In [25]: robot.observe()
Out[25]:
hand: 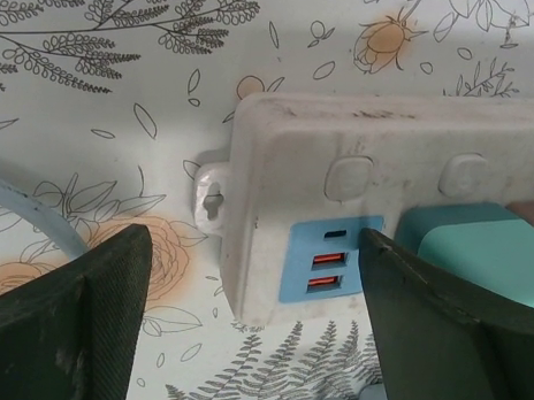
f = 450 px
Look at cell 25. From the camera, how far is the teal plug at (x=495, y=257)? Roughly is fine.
I'd estimate 0.13 m.

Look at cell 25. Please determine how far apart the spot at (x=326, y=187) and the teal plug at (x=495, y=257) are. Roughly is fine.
I'd say 0.05 m.

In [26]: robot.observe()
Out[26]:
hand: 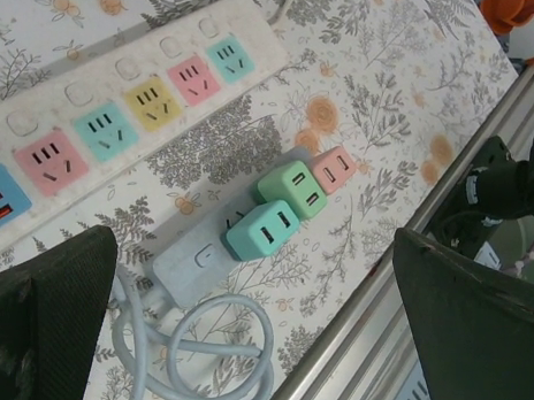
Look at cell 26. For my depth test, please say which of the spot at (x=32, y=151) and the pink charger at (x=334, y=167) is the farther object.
That's the pink charger at (x=334, y=167).

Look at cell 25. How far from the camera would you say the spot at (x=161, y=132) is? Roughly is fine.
Estimated at 0.14 m.

